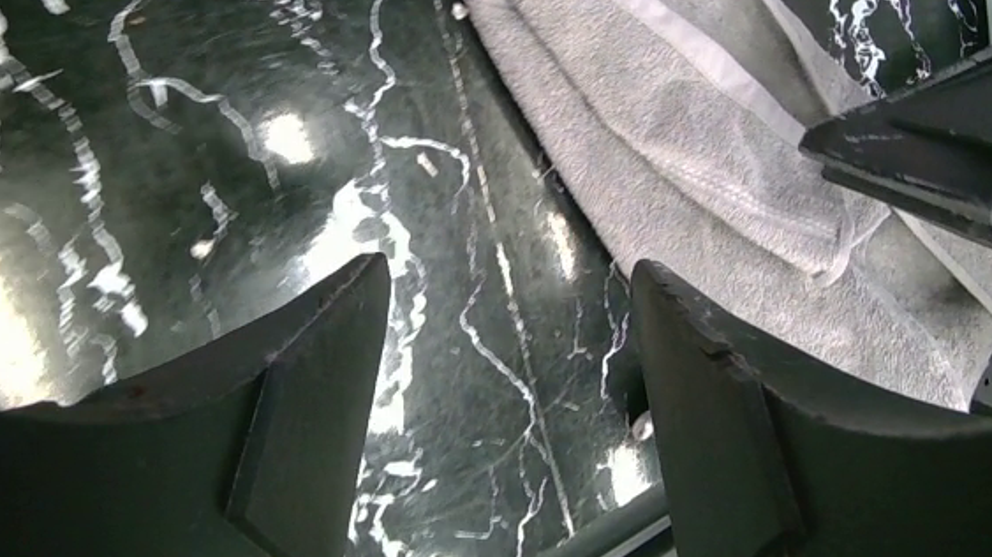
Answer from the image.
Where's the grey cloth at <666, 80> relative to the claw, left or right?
Right
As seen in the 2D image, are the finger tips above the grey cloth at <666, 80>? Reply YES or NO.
NO
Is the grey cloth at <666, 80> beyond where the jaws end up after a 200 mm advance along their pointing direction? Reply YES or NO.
NO
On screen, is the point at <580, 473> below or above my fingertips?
Below
